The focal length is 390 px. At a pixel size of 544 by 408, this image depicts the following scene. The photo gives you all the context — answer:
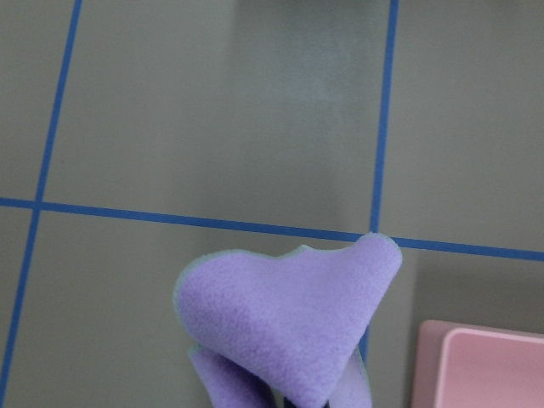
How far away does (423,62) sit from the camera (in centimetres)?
46.6

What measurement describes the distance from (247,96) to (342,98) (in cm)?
11.3

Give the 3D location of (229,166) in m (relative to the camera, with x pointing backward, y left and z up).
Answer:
(-0.466, 0.052, 0.043)

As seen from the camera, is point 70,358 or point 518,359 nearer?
point 518,359

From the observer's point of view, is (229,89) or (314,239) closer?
(314,239)

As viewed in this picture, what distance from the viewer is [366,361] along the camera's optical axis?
429 mm

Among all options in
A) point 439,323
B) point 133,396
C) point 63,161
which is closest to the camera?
point 439,323

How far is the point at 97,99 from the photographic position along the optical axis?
48.7cm

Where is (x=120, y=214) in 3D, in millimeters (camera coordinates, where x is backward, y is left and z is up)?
(-466, 181, -14)

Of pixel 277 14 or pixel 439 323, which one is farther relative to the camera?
pixel 277 14

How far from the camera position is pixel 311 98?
470 millimetres

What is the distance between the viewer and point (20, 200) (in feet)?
1.563

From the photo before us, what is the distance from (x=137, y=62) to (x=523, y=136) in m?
0.468

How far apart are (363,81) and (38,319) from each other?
1.550ft

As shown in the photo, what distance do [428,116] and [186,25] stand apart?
31.6cm

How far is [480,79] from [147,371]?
510mm

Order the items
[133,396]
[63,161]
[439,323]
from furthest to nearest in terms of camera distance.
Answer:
[63,161], [133,396], [439,323]

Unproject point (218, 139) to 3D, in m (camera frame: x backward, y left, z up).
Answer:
(-0.471, 0.066, 0.075)

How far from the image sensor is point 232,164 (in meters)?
0.466

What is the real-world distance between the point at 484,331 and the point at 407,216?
0.149 metres

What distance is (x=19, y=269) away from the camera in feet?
1.526

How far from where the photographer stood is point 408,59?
468 mm

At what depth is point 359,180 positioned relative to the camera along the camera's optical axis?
454mm
